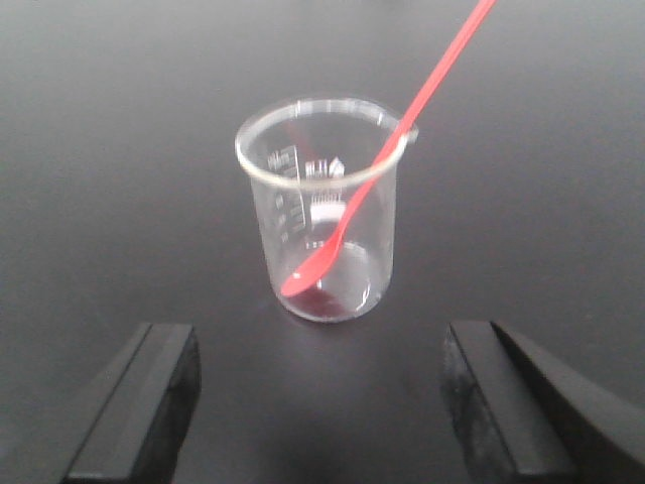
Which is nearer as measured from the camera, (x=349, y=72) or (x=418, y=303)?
(x=418, y=303)

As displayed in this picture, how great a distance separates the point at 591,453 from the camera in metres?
0.07

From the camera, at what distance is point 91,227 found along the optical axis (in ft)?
0.88

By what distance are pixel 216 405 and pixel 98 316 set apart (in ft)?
0.25

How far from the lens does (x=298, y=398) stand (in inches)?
7.29

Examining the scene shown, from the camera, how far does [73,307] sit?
0.745 ft

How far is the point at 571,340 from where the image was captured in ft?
0.66

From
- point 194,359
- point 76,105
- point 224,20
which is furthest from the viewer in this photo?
point 224,20

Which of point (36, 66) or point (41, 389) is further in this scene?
point (36, 66)

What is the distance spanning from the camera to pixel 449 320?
210 mm

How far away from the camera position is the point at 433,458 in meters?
0.17

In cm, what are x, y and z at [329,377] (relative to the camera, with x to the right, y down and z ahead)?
(0.3, 5.8, 19.1)

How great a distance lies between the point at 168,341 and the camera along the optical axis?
0.10 m

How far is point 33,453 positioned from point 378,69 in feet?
1.24

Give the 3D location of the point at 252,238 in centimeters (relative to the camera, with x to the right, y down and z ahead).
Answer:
(-3.6, 0.7, 25.5)

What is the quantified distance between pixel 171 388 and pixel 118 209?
21.0cm

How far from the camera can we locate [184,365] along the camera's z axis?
0.333ft

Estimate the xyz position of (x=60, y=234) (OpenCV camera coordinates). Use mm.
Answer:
(-138, 5, 266)

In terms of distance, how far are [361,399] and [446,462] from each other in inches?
1.38

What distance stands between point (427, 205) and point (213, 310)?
0.12 metres

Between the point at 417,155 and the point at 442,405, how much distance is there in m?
0.16

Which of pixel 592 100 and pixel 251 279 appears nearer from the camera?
pixel 251 279

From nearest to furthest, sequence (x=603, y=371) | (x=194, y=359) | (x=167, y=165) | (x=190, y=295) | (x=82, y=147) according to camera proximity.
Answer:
(x=194, y=359), (x=603, y=371), (x=190, y=295), (x=167, y=165), (x=82, y=147)
